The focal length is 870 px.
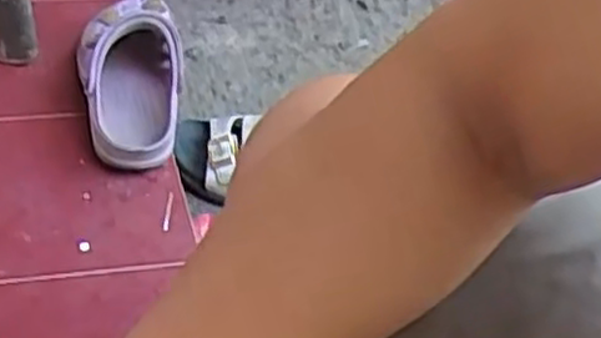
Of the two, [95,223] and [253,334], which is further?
[95,223]

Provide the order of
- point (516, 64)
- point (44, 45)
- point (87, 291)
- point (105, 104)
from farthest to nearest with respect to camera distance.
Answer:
point (44, 45), point (105, 104), point (87, 291), point (516, 64)

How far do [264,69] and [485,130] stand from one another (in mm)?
742

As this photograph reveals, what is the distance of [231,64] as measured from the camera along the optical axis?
3.428 feet

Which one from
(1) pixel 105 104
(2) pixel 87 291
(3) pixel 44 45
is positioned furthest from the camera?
(3) pixel 44 45

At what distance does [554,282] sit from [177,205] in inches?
19.23

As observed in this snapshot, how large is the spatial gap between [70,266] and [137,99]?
7.81 inches

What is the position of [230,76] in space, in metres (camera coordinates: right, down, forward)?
(-0.083, -0.108, 1.022)

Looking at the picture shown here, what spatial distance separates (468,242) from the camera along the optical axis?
0.343 metres

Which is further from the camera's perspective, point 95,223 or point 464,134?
point 95,223

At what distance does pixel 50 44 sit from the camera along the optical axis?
980mm

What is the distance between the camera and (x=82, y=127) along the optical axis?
0.868 m

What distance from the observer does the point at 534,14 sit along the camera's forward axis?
310 millimetres

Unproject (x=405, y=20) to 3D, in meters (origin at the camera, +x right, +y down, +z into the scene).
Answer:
(0.131, -0.187, 1.138)

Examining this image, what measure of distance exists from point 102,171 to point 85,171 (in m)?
0.017

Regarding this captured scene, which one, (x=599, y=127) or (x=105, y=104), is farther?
(x=105, y=104)

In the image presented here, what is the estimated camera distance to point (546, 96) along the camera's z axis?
0.316m

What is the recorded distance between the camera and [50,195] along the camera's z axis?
79.1 centimetres

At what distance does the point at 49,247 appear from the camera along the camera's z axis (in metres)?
0.746

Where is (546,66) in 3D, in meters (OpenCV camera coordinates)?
(0.083, -0.035, 0.313)

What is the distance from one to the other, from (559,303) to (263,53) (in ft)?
2.440

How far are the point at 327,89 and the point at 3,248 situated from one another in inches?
17.01

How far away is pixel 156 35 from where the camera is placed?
0.904 m
